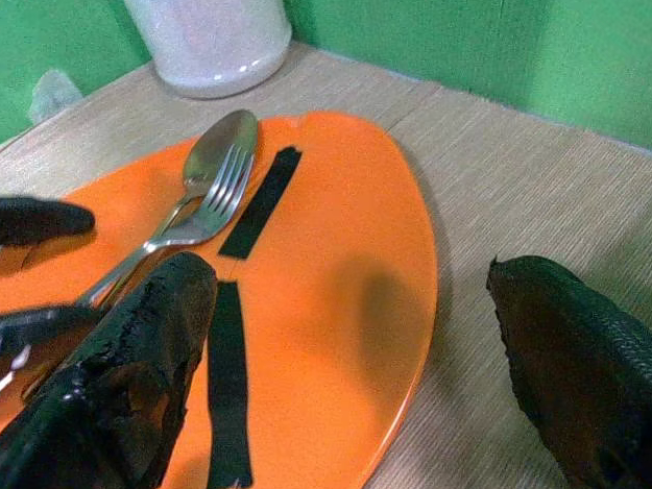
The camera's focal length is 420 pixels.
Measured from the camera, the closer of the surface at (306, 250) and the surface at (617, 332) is the surface at (617, 332).
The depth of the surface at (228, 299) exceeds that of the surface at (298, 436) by 4.6 cm.
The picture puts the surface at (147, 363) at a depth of 6.5 cm.
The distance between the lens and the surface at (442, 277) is 18.7 cm.
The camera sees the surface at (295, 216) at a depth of 22.1 cm.
